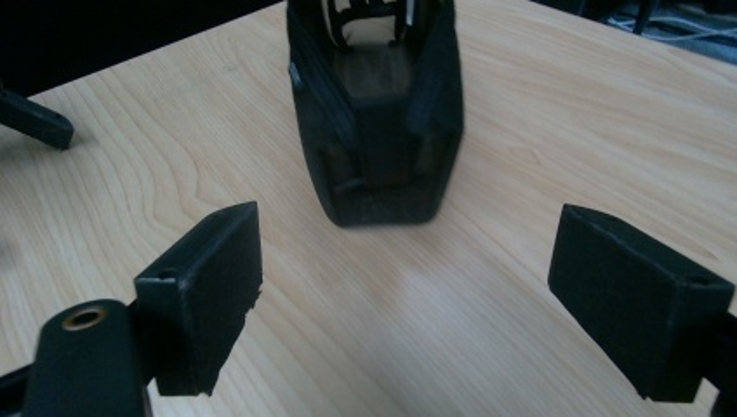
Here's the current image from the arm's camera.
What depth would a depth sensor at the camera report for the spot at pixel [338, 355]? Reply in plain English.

The camera's distance to the spot at pixel [338, 355] comes out to 158 mm.

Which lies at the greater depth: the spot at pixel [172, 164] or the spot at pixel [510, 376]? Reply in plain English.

Between the spot at pixel [172, 164] and the spot at pixel [510, 376], the object deeper in the scene is the spot at pixel [172, 164].

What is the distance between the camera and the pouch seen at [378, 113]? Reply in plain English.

The camera's distance to the pouch seen at [378, 113] comes out to 143 mm.

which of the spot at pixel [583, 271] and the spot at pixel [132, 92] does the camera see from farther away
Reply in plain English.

Comparing the spot at pixel [132, 92] and the spot at pixel [583, 271], the more distant object is the spot at pixel [132, 92].

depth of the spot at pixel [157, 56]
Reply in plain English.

From where the picture was taken, the spot at pixel [157, 56] is about 336 mm away.

